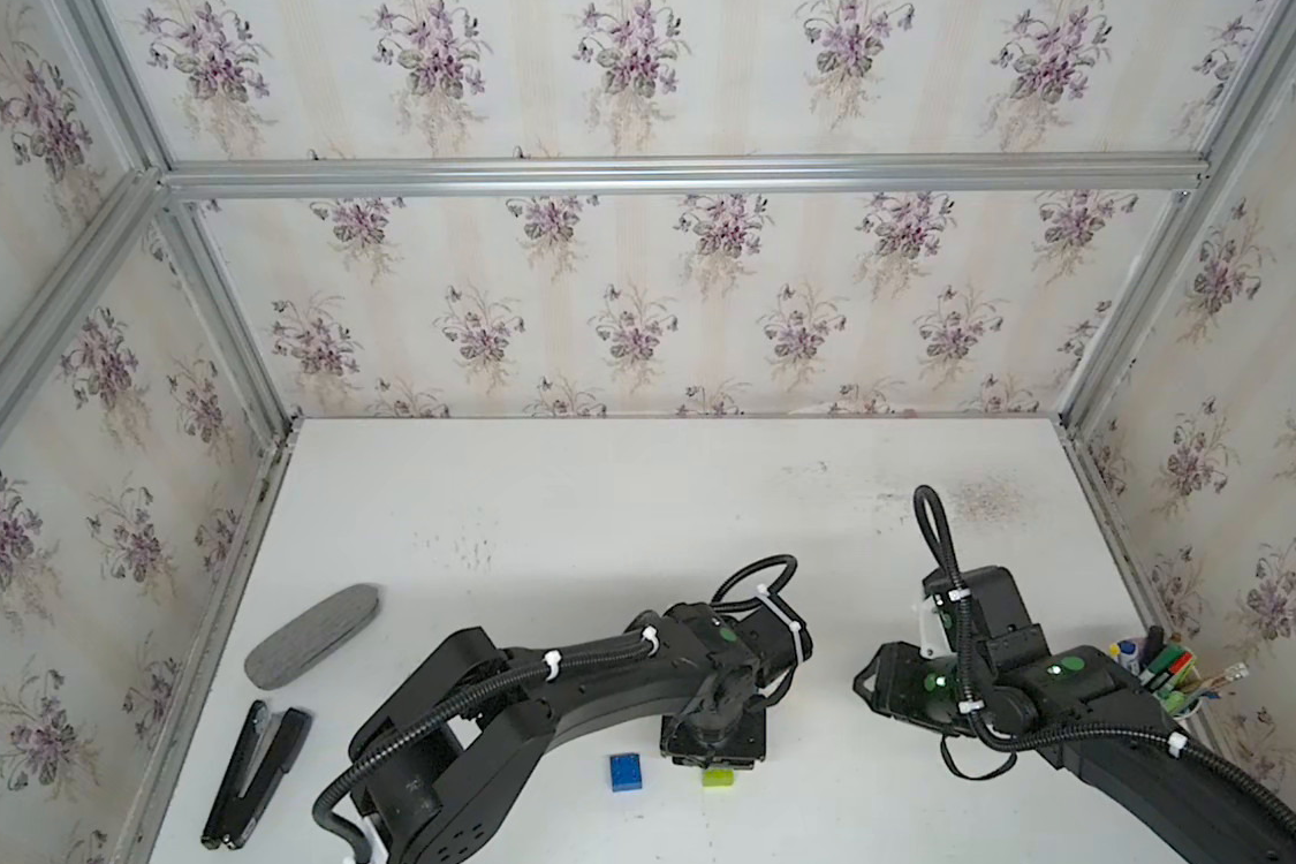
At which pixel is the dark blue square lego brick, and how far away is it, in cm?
(626, 766), 87.7 cm
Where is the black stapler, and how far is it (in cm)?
(273, 736), 88.7 cm
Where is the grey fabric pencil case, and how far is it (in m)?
(304, 634), 0.952 m
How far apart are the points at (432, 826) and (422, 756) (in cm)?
4.3
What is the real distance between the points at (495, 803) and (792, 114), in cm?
79.8
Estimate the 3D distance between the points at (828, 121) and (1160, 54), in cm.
34.7
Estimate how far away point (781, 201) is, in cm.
102.5
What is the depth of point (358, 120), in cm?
93.1
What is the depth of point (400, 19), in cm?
85.8
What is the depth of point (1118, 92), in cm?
92.2
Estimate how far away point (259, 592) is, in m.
1.035
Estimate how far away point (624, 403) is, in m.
1.235
